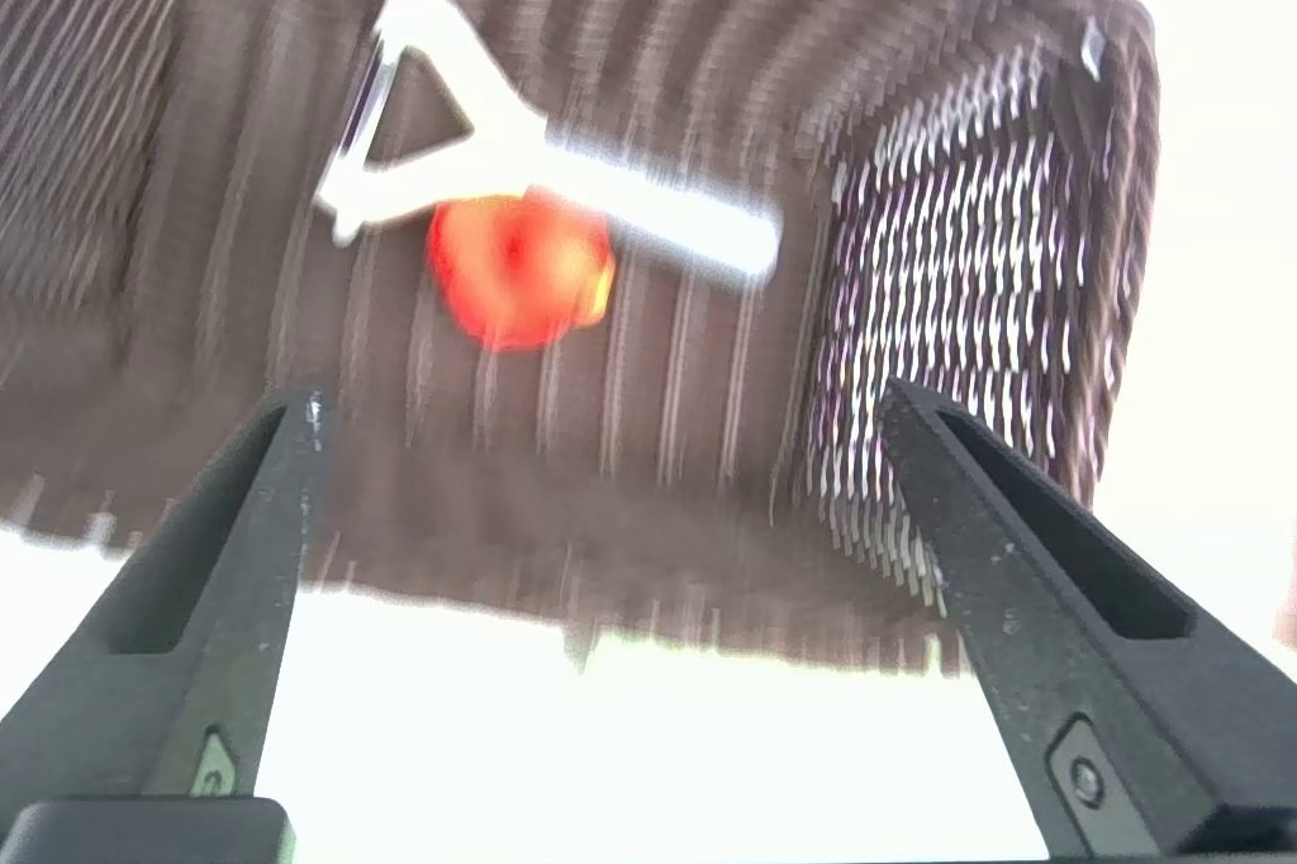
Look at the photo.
Q: Please work out how wide the red toy near (517,270) is. Measure in cm.
A: 6.3cm
Q: The red toy near (517,270) is how far from the camera in cm?
A: 27.2cm
Q: Please determine how far apart the white-headed peeler near (522,157) and the red toy near (517,270) are. Measure in cm.
A: 3.8cm
